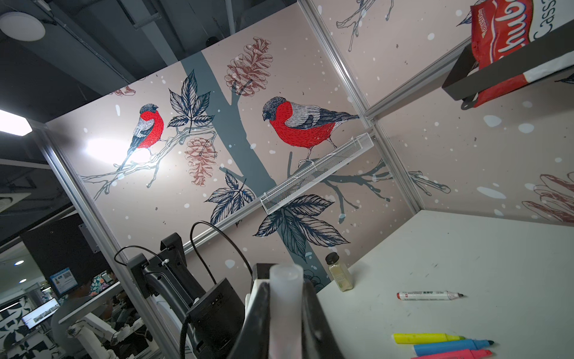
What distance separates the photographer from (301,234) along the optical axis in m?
0.78

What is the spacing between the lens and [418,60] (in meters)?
0.57

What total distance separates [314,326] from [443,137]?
0.75 metres

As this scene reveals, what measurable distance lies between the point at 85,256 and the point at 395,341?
1.00 m

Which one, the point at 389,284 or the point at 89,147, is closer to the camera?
the point at 389,284

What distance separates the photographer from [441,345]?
35.2 centimetres

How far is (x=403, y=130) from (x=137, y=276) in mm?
856

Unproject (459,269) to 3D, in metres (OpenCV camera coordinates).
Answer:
(0.409, 0.206, 0.475)

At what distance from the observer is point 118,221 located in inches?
26.73

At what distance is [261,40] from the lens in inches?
31.62

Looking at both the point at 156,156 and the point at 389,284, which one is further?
the point at 156,156

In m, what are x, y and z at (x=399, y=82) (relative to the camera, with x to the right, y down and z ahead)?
(0.369, -0.287, 0.657)

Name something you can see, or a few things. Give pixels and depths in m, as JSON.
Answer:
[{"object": "translucent pen cap", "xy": [285, 307], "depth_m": 0.083}]

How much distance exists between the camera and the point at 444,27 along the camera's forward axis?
48.8 cm

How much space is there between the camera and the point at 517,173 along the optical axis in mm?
498

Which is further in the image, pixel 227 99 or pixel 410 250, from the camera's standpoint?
pixel 227 99

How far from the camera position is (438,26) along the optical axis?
1.633ft

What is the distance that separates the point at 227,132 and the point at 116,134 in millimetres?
373
